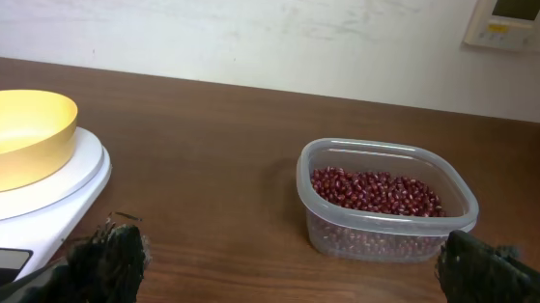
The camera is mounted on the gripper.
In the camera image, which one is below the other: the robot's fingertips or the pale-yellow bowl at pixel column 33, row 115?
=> the robot's fingertips
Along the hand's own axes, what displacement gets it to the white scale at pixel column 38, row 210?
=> 222 millimeters to the left / 103 millimeters down / 139 millimeters forward
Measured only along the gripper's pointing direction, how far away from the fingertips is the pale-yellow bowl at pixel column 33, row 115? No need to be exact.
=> roughly 225 millimeters
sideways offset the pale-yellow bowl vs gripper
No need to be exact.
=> 274 millimeters to the left
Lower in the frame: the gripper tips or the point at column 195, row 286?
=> the point at column 195, row 286
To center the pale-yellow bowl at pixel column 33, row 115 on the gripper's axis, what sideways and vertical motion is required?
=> 274 millimeters to the left / 50 millimeters down
